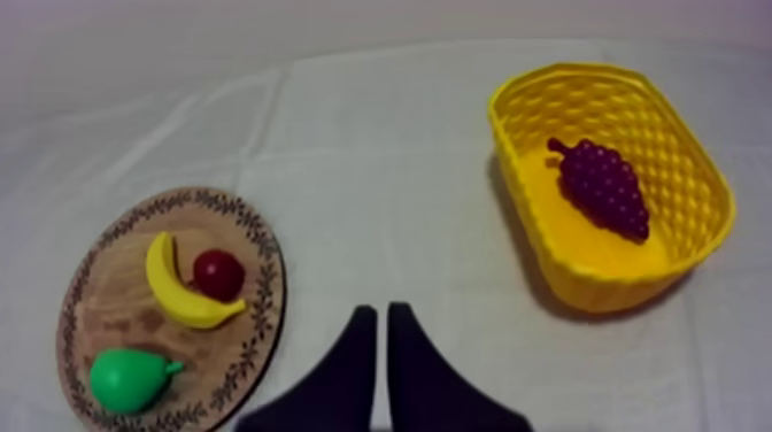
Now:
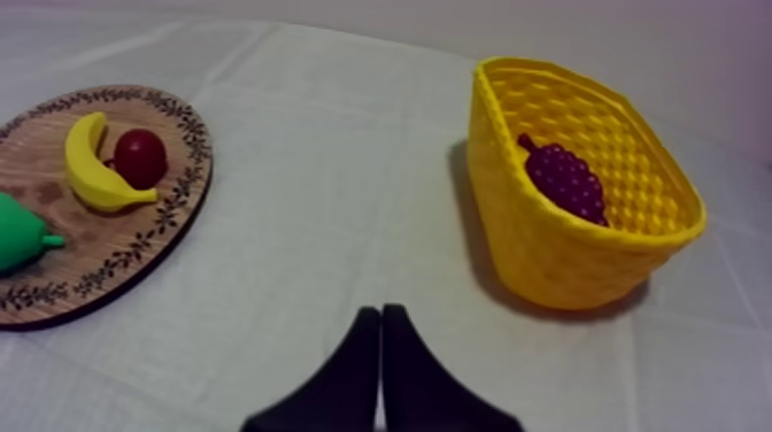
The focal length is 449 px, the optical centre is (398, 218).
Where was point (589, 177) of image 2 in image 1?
[623, 167]
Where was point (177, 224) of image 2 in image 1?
[272, 326]
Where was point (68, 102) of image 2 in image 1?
[128, 223]
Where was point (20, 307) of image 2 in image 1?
[172, 430]
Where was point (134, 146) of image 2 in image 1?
[211, 267]
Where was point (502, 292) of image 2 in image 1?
[559, 307]
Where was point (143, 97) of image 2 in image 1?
[193, 199]
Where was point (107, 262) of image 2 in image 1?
[227, 375]
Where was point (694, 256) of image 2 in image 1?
[739, 205]
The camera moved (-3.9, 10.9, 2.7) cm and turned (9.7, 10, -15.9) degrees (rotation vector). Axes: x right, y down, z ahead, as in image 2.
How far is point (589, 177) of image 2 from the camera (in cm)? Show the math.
Same point in image 1: (623, 167)
Lens distortion: too large to triangulate
Estimated depth ~ 39.0 cm
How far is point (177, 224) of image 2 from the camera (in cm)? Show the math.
Same point in image 1: (272, 326)
Lens distortion: too large to triangulate
Estimated depth ~ 31.2 cm
